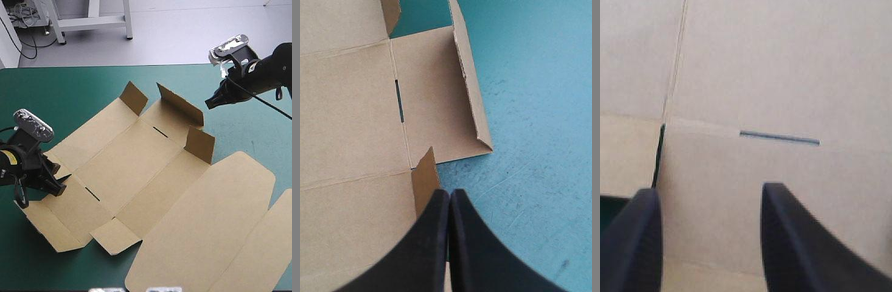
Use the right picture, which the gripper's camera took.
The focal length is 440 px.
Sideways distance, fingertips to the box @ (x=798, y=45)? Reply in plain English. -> 7 cm to the right.
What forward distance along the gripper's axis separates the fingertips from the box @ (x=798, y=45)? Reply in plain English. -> 23 cm ahead.
